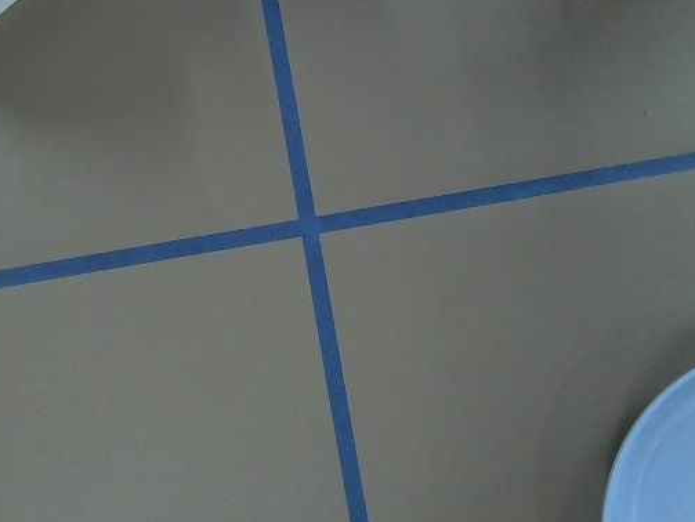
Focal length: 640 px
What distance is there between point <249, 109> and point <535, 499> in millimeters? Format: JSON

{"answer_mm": 275}

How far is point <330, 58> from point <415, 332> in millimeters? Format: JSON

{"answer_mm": 166}

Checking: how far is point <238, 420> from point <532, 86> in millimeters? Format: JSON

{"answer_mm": 257}

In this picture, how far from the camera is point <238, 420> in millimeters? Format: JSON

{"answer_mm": 361}

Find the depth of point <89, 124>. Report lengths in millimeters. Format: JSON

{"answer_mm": 364}

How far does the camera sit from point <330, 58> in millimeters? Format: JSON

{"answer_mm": 372}

